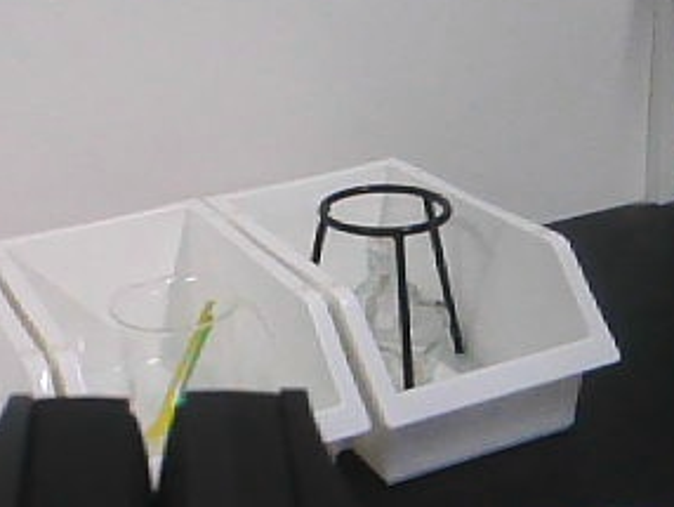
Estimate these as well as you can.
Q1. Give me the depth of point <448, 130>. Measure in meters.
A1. 0.954

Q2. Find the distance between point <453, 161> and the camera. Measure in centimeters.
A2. 96.6

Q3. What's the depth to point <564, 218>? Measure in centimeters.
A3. 104.0

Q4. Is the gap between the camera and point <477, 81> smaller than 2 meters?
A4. Yes

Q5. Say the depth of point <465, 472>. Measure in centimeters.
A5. 69.0

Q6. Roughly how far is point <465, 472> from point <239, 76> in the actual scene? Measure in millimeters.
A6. 329

